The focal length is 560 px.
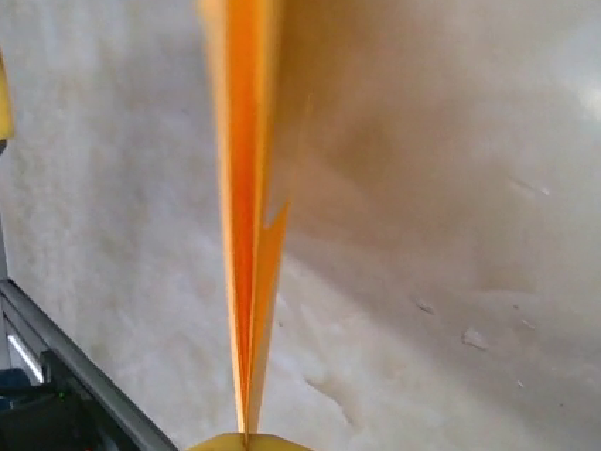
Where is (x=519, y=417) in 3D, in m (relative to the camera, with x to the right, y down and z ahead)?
(0.051, 0.045, 0.134)

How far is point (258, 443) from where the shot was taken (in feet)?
0.28

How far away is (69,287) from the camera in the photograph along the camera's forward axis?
1.348 ft

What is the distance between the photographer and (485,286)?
137 mm

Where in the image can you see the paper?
[253, 191]

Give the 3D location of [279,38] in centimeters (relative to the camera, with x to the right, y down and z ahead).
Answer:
(-0.7, -6.0, 18.3)

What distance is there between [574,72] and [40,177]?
41.1 centimetres

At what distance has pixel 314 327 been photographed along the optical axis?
18.9cm

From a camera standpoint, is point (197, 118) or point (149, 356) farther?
point (149, 356)

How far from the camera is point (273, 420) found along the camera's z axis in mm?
216

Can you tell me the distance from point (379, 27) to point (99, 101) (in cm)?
21.0

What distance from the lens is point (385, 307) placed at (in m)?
0.16

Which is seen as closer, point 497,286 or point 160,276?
point 497,286

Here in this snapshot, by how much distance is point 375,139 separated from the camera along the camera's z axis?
0.16 metres

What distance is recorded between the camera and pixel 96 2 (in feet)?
0.97

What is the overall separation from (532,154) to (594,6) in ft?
0.10

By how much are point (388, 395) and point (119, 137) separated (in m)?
0.20

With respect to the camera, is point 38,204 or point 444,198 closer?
point 444,198
